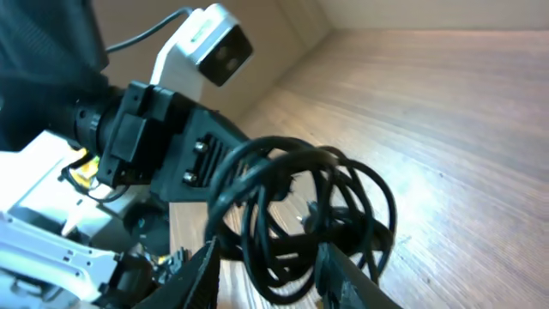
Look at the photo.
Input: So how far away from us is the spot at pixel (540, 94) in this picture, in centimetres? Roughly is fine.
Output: 36 centimetres.
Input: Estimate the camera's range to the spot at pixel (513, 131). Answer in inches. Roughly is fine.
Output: 14 inches.
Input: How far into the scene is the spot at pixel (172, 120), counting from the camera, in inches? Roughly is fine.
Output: 7 inches.
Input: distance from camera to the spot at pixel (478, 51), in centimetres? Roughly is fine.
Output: 48 centimetres.
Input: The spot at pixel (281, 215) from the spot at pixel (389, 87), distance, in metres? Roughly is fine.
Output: 0.34 metres.
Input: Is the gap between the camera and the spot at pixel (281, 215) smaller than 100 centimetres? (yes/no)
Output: Yes.
